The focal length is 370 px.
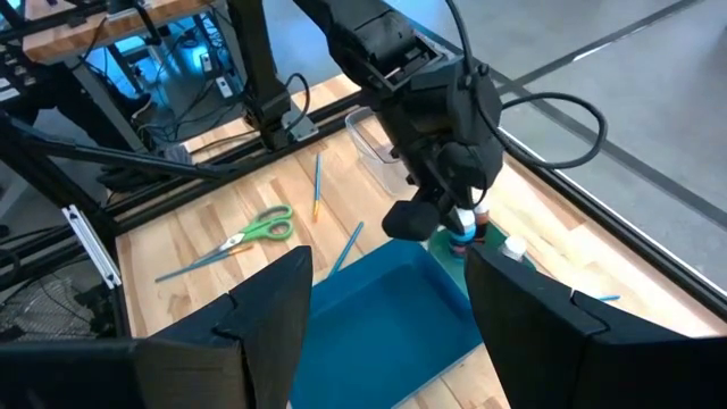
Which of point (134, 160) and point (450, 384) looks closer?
point (450, 384)

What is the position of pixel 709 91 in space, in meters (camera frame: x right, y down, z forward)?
(1.893, -0.597, 1.994)

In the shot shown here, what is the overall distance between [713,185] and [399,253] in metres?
1.840

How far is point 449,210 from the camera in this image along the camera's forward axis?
17.00 inches

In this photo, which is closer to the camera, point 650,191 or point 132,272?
point 132,272

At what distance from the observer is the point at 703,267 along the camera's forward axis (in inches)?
55.25

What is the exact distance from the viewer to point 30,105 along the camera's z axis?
143.6cm

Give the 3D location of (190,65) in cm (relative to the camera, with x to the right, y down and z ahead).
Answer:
(-115.4, -92.2, 249.2)

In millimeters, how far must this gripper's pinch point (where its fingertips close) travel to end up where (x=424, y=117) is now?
270

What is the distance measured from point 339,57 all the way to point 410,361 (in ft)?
1.304

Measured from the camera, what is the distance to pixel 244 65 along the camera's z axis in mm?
616

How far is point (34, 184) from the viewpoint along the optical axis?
1.834 feet

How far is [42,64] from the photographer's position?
4.423 ft

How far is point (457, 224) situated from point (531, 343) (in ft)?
1.308

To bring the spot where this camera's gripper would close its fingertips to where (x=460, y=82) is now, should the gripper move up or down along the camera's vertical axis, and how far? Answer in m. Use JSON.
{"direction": "up", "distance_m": 0.122}

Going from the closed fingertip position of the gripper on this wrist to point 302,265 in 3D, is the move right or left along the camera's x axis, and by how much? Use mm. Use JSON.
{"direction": "left", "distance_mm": 25}

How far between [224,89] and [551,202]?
215.3cm

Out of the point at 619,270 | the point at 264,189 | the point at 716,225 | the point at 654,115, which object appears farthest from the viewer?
the point at 654,115

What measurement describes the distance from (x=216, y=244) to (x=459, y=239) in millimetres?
423

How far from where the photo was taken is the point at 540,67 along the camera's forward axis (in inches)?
90.31

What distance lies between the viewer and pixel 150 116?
2175 millimetres

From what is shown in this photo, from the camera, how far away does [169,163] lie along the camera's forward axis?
25.97 inches

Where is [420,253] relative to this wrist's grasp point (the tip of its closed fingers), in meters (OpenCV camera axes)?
(0.081, 0.061, 0.455)

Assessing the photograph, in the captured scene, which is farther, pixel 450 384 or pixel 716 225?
pixel 716 225

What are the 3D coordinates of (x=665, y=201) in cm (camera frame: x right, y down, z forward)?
(132.8, 0.0, 159.9)

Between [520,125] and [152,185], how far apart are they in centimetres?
182.2

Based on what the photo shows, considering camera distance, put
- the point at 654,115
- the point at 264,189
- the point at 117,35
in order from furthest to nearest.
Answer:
the point at 654,115 > the point at 117,35 > the point at 264,189
